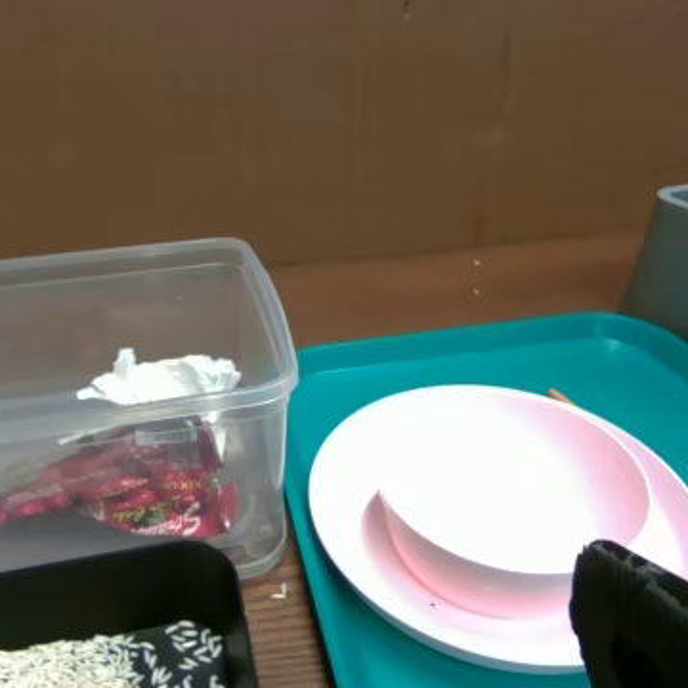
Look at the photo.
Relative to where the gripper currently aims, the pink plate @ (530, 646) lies 10.1 cm right and 14.5 cm down.
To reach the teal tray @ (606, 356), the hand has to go right.
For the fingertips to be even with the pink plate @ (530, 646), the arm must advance 9.8 cm.
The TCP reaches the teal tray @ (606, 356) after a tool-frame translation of 24.1 cm right, 13.6 cm down and 33.6 cm forward.
